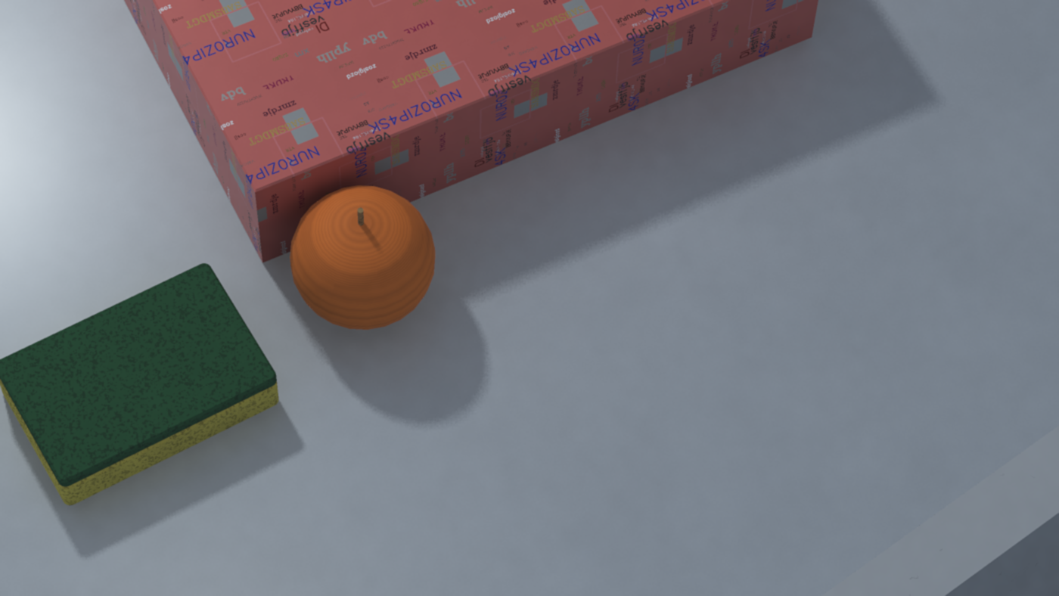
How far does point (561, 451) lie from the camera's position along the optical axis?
49.84 inches

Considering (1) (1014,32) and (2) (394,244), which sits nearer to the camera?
(2) (394,244)

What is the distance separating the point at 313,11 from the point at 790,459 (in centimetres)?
27.9

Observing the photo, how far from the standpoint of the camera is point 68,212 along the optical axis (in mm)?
1319

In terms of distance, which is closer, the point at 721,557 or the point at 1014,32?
the point at 721,557

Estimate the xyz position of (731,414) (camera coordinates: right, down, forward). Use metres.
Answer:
(0.085, 0.049, 1.276)

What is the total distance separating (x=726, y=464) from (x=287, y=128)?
0.231 metres

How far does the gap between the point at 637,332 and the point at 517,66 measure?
12.4 centimetres

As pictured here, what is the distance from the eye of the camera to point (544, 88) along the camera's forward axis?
4.260ft

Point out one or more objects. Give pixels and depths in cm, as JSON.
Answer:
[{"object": "sponge", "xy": [138, 383], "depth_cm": 125.0}]

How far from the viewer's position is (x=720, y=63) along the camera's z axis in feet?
4.435

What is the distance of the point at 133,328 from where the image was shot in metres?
1.263

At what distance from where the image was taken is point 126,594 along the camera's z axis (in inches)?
48.41

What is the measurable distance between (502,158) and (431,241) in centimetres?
7.6

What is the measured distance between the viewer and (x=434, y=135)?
4.222ft

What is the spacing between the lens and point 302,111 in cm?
127.7

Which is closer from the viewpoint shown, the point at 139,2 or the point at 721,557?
the point at 721,557

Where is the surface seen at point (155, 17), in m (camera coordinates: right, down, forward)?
(-0.162, -0.121, 1.315)
